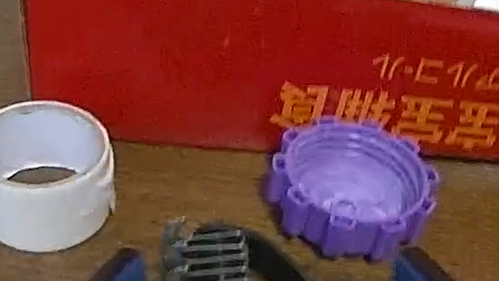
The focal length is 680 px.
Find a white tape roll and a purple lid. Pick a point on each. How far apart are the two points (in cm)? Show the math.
White tape roll: pixel (31, 217), depth ~ 18.5 cm
Purple lid: pixel (352, 188), depth ~ 21.5 cm
Offset across the image ~ 9.6 cm
Depth offset = 21.5 - 18.5 = 3.0 cm
Straight-line distance = sqrt(offset across the image**2 + depth offset**2) = sqrt(9.6**2 + 3.0**2) = 10.1 cm
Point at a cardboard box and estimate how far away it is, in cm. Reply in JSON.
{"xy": [171, 58], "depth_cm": 21.9}
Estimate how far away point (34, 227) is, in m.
0.188
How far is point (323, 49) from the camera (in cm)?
21.9
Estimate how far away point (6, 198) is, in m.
0.182
